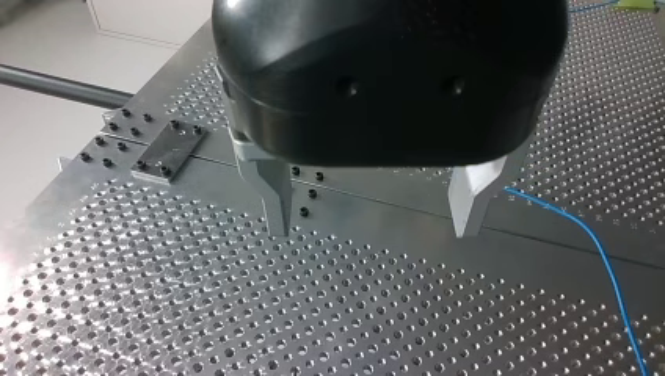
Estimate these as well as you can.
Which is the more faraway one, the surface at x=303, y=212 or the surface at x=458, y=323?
The surface at x=303, y=212.
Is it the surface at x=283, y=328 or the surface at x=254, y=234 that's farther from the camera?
The surface at x=254, y=234.
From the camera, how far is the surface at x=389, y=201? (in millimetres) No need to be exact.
Approx. 553mm.
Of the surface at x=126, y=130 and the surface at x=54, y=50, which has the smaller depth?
The surface at x=126, y=130.
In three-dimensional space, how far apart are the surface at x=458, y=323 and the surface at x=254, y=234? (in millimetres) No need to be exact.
Approx. 225mm.
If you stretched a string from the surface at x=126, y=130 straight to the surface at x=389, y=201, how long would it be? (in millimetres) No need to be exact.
Approx. 342mm.
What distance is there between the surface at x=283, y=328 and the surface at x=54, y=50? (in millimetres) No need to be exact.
Approx. 1934mm.
